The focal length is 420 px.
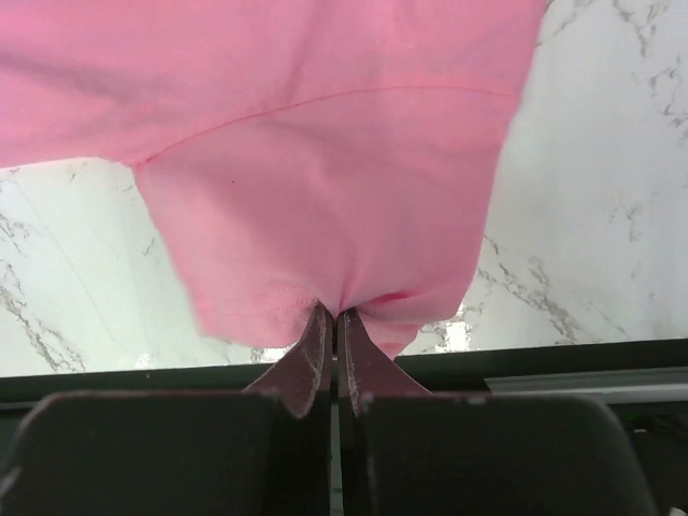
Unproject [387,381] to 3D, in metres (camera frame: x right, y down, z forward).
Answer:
(0.009, 0.024, 0.084)

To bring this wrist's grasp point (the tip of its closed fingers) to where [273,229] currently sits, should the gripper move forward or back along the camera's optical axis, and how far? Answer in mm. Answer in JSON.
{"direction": "forward", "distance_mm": 64}

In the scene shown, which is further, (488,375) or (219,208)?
(488,375)

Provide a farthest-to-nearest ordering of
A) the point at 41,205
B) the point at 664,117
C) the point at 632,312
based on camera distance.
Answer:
the point at 41,205 → the point at 632,312 → the point at 664,117

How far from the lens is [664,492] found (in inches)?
7.21

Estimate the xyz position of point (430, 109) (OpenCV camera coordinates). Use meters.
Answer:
(0.045, -0.076, 0.211)

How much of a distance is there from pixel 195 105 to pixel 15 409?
24.7 centimetres

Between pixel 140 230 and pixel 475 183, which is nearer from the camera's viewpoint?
pixel 475 183

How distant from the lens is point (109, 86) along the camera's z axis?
22.6 cm

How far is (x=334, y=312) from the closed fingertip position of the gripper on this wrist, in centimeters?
0.4

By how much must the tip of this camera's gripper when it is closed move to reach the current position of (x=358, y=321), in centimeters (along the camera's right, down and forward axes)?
(0.7, -0.2, -2.2)

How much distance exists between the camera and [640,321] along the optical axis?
0.228 meters

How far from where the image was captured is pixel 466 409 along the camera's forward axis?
0.033 m

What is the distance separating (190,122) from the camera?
0.224 m

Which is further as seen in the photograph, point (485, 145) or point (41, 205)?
point (41, 205)

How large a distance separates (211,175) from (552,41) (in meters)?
0.184

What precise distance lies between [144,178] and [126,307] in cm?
8.5

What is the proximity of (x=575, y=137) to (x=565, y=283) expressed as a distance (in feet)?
0.253

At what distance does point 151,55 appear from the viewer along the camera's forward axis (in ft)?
0.729

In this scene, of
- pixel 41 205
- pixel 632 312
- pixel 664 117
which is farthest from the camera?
pixel 41 205

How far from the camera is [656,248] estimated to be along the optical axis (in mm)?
219

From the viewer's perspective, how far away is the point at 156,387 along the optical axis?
274 mm

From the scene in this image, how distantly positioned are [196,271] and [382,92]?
0.139 meters

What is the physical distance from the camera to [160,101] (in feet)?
0.737

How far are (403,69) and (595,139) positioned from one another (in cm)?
10.4

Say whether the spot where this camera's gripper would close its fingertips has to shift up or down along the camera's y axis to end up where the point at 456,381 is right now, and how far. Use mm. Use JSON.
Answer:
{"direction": "down", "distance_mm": 53}

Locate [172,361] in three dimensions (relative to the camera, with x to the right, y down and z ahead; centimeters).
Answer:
(-10.8, 6.5, 26.7)
